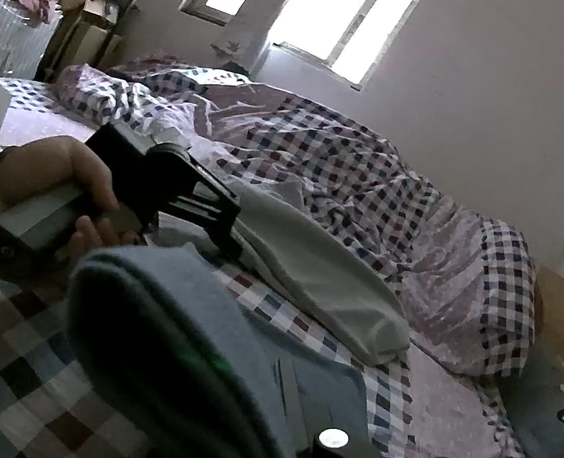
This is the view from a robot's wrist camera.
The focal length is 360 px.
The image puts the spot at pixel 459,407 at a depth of 53.4 centimeters.
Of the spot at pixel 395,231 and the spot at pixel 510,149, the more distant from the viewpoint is the spot at pixel 510,149.
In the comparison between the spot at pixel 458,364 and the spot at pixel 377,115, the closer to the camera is the spot at pixel 458,364.
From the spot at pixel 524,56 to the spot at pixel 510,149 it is 46.2 centimeters.
